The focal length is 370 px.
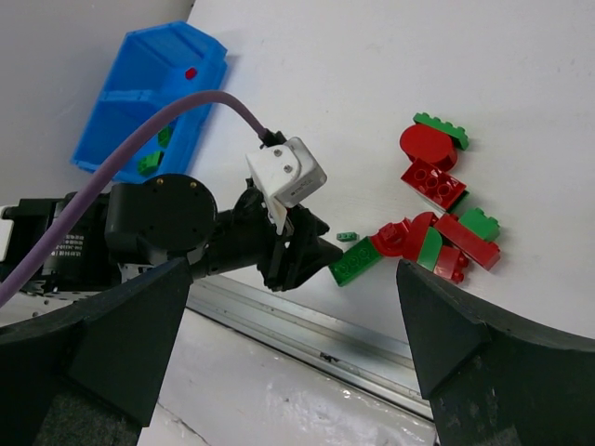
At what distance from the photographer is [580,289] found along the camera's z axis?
32.1cm

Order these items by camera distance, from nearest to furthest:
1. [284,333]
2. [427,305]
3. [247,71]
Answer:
[427,305] → [284,333] → [247,71]

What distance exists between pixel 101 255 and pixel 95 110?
1.943ft

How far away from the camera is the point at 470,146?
0.41m

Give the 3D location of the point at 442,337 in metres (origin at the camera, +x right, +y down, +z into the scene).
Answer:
(0.038, 0.032, 0.099)

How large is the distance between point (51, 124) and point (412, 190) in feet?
2.40

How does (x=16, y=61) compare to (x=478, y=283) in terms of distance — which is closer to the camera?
(x=478, y=283)

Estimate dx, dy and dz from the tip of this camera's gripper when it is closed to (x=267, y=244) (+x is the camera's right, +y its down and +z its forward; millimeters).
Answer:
(-29, 3, 179)

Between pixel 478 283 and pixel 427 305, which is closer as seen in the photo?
pixel 427 305

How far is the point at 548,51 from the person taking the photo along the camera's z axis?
395 mm

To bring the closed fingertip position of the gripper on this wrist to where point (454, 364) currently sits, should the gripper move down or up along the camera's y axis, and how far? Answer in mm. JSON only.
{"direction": "down", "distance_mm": 18}

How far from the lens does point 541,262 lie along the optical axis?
343 millimetres

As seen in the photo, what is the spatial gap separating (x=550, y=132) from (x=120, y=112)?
772 millimetres

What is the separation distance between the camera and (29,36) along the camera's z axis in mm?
690

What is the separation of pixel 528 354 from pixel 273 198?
22.9cm

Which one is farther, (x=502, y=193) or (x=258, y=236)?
(x=502, y=193)

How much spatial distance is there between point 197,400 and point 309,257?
12.18 inches

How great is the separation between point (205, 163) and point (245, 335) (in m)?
0.32

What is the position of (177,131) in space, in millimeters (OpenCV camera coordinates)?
(-231, -160, 653)

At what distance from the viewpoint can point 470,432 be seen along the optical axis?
0.08 m

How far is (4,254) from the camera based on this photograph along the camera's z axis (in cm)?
25.4

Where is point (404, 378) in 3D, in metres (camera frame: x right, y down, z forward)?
(0.106, 0.169, 0.386)

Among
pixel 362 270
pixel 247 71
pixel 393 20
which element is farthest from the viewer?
pixel 247 71

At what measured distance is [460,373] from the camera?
3.50 inches

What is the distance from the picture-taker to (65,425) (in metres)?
0.07

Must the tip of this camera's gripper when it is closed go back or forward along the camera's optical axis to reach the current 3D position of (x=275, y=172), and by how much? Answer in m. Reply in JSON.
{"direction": "forward", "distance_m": 0.129}

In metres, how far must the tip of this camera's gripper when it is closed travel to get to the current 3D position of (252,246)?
0.18
